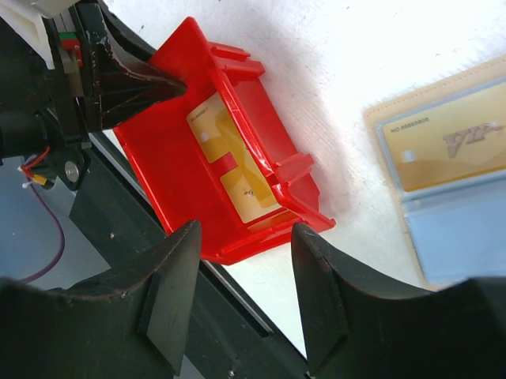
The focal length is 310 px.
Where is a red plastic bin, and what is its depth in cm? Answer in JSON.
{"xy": [182, 183], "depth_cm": 29.3}
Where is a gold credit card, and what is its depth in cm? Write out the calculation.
Pixel: (452, 141)
Edges: (442, 103), (466, 177)
Apparent size = √((466 − 442)² + (177 − 103)²) = 78 px
Physical size ≈ 5.4 cm
Depth = focal length × physical size ÷ apparent size = 310 × 5.4 ÷ 78 = 21.5 cm
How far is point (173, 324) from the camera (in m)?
0.10
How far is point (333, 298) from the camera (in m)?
0.08
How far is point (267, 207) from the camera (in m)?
0.30
